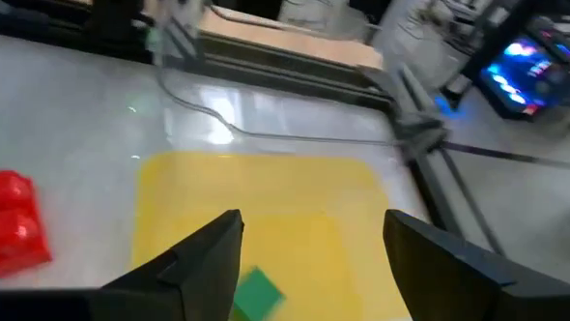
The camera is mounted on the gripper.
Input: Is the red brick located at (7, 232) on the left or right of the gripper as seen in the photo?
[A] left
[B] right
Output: [A]
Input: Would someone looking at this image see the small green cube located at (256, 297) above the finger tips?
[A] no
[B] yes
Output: [A]
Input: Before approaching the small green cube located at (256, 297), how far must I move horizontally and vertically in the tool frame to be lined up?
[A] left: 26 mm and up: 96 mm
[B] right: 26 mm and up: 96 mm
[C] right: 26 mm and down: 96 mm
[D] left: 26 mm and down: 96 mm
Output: [D]
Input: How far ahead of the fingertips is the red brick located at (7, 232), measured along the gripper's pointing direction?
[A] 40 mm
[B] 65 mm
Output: [B]
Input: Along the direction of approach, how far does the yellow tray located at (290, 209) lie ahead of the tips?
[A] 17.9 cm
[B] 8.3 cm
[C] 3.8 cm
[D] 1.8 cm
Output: [A]
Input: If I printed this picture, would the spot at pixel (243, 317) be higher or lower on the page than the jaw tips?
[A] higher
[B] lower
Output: [B]
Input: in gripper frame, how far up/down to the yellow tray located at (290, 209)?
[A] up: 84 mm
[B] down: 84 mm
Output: [B]
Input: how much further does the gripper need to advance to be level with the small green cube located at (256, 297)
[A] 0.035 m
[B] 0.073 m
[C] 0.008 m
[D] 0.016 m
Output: [B]
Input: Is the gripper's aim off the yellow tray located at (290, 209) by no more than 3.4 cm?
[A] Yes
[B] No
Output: [B]
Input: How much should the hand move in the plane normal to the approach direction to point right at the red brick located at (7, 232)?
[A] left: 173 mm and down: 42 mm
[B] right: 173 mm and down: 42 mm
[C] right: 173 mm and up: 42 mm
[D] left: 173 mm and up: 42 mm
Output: [A]
